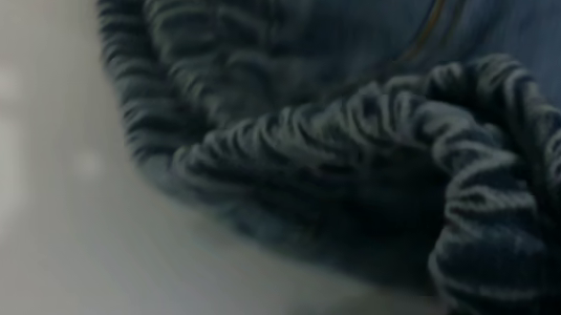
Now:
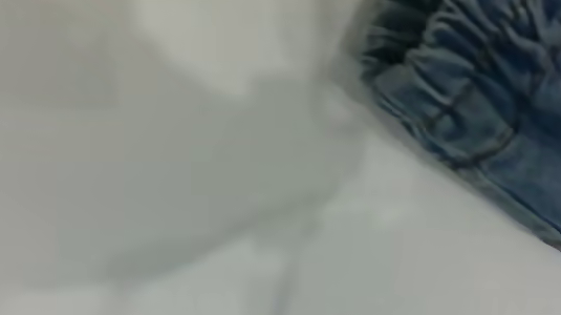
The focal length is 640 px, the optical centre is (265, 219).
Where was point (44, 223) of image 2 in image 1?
out of view
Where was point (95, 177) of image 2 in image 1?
out of view
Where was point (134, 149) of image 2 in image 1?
out of view
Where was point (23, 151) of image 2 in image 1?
out of view
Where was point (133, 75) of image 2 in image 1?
out of view
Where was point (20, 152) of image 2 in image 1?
out of view
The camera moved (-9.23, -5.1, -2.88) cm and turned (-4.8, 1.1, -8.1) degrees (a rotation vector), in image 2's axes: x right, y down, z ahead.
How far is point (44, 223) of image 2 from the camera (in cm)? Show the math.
In image 1: out of view, so can't triangulate
Estimated depth: about 18.2 cm
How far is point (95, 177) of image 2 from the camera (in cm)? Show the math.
In image 1: out of view, so can't triangulate
Estimated depth: about 18.4 cm
